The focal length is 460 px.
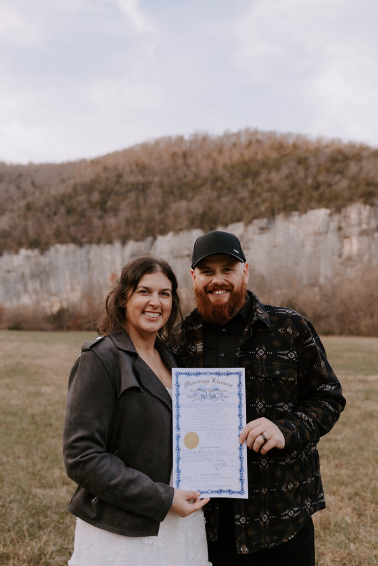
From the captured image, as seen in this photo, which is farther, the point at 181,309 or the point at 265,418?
the point at 181,309

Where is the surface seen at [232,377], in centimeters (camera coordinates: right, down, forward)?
(24, 51, 250)

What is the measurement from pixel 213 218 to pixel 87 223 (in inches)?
934

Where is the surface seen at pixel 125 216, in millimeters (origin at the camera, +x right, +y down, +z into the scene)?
(-10801, -11322, 78688)

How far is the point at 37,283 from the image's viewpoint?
6981cm

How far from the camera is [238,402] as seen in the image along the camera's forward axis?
2484mm

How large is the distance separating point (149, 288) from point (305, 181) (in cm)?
7049

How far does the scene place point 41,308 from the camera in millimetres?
64250

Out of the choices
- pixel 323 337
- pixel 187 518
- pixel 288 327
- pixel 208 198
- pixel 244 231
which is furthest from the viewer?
pixel 208 198

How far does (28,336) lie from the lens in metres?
41.8

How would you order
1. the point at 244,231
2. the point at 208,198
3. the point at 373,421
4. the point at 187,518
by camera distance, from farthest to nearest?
1. the point at 208,198
2. the point at 244,231
3. the point at 373,421
4. the point at 187,518

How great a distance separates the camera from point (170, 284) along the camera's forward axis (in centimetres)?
268

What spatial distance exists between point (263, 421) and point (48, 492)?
5295 millimetres

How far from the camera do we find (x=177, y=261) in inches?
2467

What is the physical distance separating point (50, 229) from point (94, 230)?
936 centimetres

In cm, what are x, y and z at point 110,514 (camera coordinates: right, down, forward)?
(-38, 113, 224)

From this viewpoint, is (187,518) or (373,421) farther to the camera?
(373,421)

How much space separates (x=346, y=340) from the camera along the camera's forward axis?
116 feet

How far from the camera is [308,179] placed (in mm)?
68875

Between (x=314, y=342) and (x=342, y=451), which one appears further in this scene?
(x=342, y=451)

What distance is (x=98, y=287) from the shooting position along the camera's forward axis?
218 ft

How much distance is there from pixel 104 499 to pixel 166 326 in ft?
3.56

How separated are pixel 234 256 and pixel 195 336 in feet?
1.84
